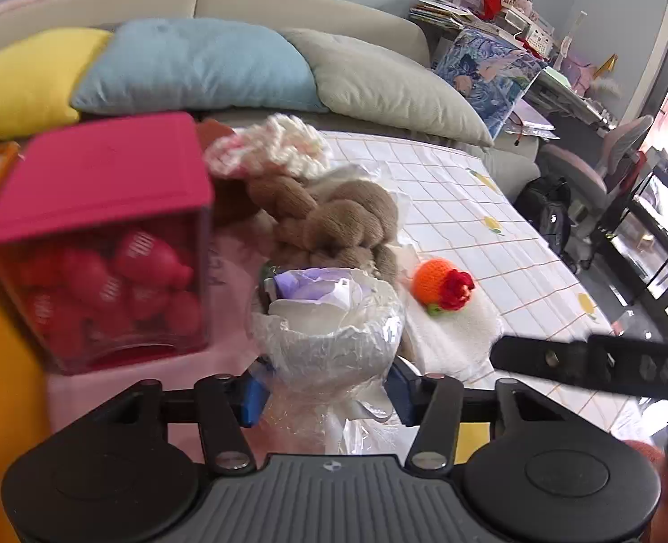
In this photo, of the surface at column 351, row 507 and the surface at column 427, row 267, the one closer to the camera is the surface at column 351, row 507.
In this photo, of the surface at column 325, row 59 and the surface at column 151, row 225, the one closer to the camera is the surface at column 151, row 225.
In this photo, of the surface at column 264, row 135 and the surface at column 410, row 313, the one closer to the camera is the surface at column 264, row 135.
The z-distance from the camera to the surface at column 470, row 439 is 8.2 inches.
Going straight from the surface at column 264, row 135 to the surface at column 410, row 313 covers 6.8 inches.
